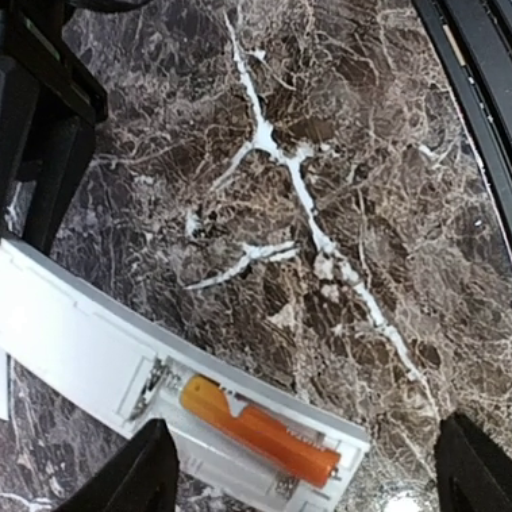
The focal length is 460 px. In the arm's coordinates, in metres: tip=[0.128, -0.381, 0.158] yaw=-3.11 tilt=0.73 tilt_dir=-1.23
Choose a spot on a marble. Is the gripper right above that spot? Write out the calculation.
Marble: pixel (283, 200)
Spot straight below the gripper: (320, 428)
Offset right in the image ≈ -0.050 m
Offset up in the image ≈ 0.094 m
Image right, in the arm's axes = (cos(yaw), sin(yaw)) = (cos(-3.11), sin(-3.11)) = (-1.000, -0.032)
Image up, in the arm's axes = (-sin(yaw), cos(yaw)) = (0.032, -1.000)
Move = offset right × image right + offset up × image up = -0.050 × (-1.000, -0.032) + 0.094 × (0.032, -1.000) = (0.053, -0.092) m
Target = tip + move = (0.128, -0.381) + (0.053, -0.092) = (0.181, -0.473) m
Length of the move = √(0.053² + (-0.092)²) = 0.106 m
Lined up (within 0.02 m)? 0.106 ≥ 0.02, so no
